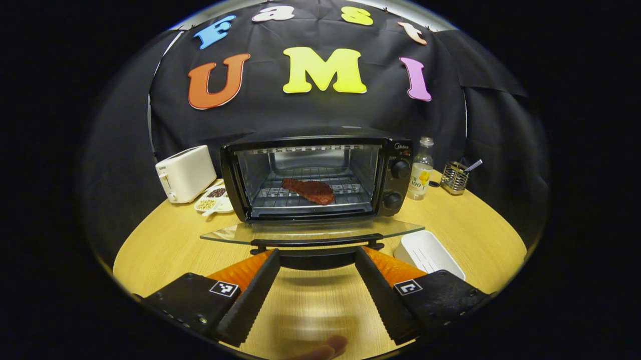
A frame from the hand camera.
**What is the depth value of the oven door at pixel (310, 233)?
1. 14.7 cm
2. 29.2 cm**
2. 29.2 cm

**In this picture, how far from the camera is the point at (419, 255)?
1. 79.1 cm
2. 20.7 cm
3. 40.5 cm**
2. 20.7 cm

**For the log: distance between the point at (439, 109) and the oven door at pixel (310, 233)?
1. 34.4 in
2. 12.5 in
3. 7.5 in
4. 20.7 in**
1. 34.4 in

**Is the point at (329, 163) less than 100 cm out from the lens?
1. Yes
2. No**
1. Yes

